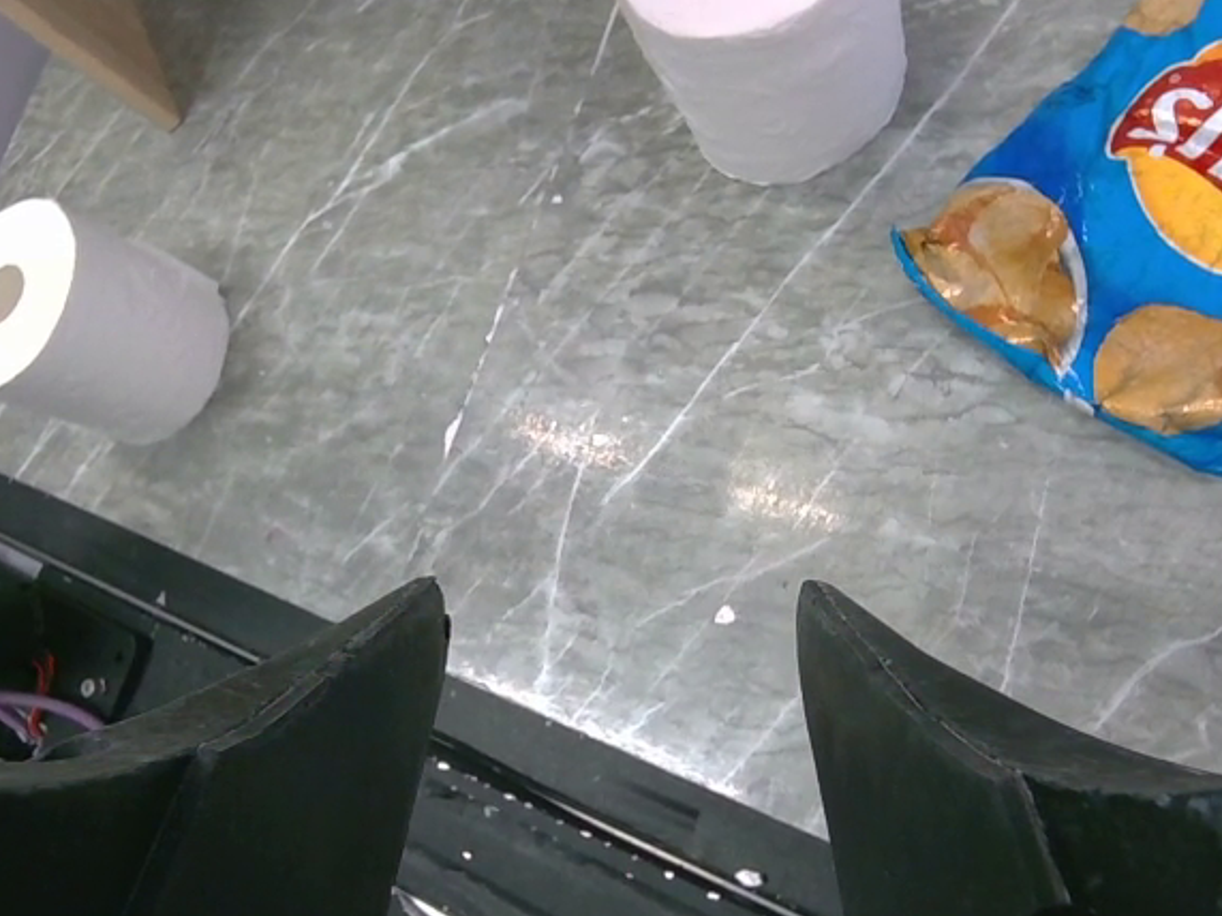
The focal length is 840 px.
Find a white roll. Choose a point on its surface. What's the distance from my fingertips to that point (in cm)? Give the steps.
Where the fingertips would meet: pixel (618, 603), depth ≈ 14.9 cm
White roll: pixel (82, 326), depth ≈ 43.7 cm
Forward = object depth - fingertip depth = 43.7 - 14.9 = 28.8 cm
Right of the fingertips ≈ -29.2 cm
Down from the fingertips ≈ -10.9 cm
Straight-line distance = sqrt(forward^2 + right^2 + down^2) = sqrt(28.8^2 + (-29.2)^2 + (-10.9)^2) = 42.4 cm
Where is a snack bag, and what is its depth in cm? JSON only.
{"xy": [1128, 247], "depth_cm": 32.1}
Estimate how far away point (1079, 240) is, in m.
0.325
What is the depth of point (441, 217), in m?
0.483
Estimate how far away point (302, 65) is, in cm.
55.6
